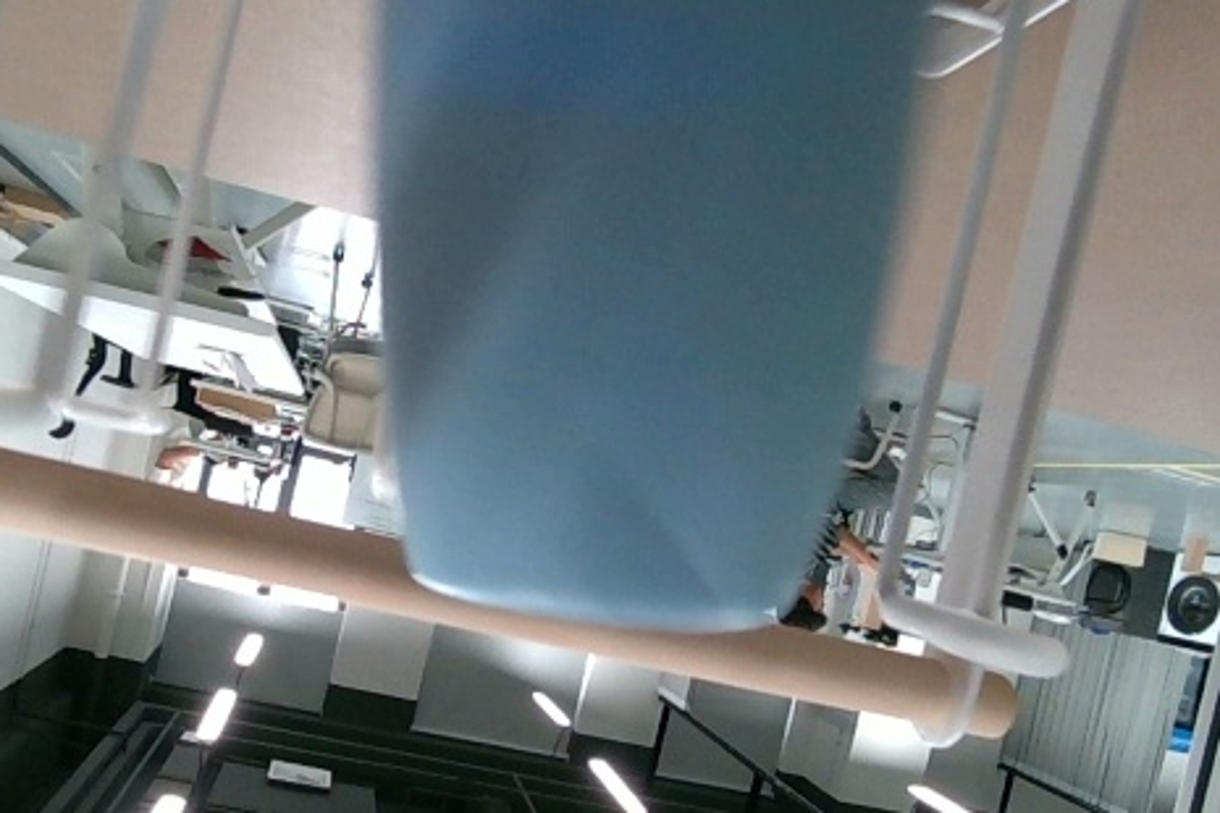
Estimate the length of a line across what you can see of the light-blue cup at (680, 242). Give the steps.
Real span ≈ 7.0 cm
Endpoints: (377, 237), (891, 246)
Span in pixels = √((891 - 377)² + (246 - 237)²) = 514 px
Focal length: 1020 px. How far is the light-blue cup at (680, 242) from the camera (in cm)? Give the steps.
Distance from the camera = focal length · real span / span in pixels = 1020 · 7.0 / 514 = 13.9 cm
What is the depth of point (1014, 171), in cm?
33.1
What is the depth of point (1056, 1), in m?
0.224
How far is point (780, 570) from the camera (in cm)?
15.0
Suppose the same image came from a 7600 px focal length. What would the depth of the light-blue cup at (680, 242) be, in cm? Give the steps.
Distance from the camera = focal length · real span / span in pixels = 7600 · 7.0 / 514 = 103.5 cm
